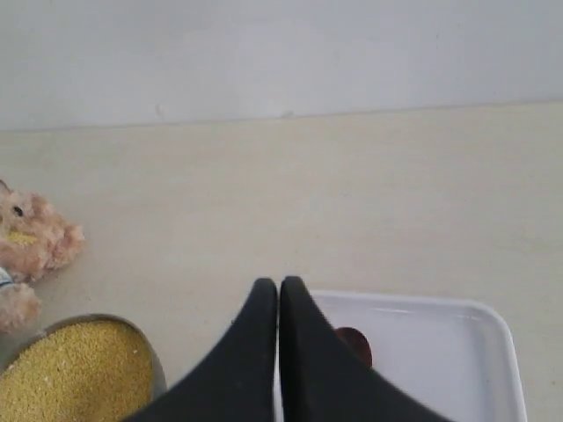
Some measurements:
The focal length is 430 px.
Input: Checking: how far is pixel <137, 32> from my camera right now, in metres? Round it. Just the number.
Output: 0.61
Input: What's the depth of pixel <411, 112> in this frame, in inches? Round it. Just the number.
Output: 24
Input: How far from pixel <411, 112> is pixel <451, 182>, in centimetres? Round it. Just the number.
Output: 15
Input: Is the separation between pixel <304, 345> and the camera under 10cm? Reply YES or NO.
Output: YES
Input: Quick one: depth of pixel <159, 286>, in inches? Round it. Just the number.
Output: 19
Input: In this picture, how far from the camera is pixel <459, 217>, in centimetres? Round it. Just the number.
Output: 46
